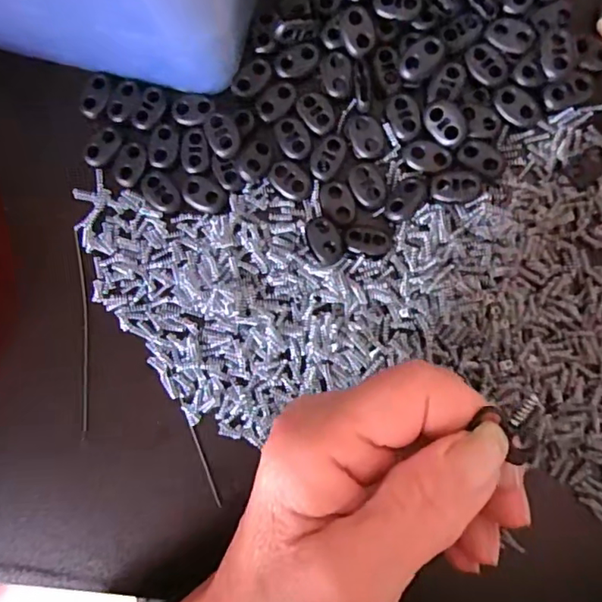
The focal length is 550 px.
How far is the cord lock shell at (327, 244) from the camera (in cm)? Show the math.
Endpoints: (313, 218), (335, 264)
Real span: about 2.2 cm
Apparent span = sqrt((335 - 313)^2 + (264 - 218)^2) = 51 px
Distance = focal length * real span / apparent span = 550 * 2.2 / 51 = 23.7 cm
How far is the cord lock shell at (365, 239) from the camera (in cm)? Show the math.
Endpoints: (344, 236), (391, 245)
Real span: about 2.1 cm
Apparent span = sqrt((391 - 344)^2 + (245 - 236)^2) = 48 px
Distance = focal length * real span / apparent span = 550 * 2.1 / 48 = 24.1 cm
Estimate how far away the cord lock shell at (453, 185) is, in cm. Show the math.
Endpoints: (430, 187), (482, 187)
Real span: about 2.3 cm
Apparent span = 482 - 430 = 52 px
Distance = focal length * real span / apparent span = 550 * 2.3 / 52 = 24.3 cm
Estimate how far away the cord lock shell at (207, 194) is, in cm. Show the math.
Endpoints: (182, 194), (227, 194)
Real span: about 2.1 cm
Apparent span = 227 - 182 = 45 px
Distance = focal length * real span / apparent span = 550 * 2.1 / 45 = 25.7 cm
